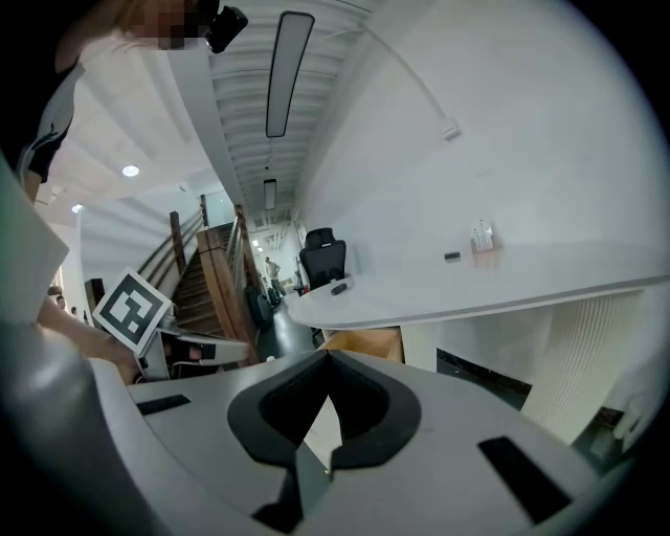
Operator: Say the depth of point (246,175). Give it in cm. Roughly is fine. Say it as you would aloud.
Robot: Two hundred twenty-one centimetres.
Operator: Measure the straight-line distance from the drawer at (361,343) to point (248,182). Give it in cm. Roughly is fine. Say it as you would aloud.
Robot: Three hundred fifteen centimetres.
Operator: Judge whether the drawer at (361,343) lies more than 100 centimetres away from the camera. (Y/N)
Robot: N.
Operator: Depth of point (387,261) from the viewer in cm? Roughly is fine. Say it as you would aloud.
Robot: One hundred twenty-one centimetres.
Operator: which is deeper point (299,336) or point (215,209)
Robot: Point (215,209).
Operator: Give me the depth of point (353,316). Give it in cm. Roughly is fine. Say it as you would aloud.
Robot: Thirty centimetres.
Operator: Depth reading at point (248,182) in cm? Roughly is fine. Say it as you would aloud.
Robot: Two hundred forty-five centimetres.
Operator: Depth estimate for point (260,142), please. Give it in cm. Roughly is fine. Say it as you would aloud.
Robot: One hundred sixty-three centimetres.
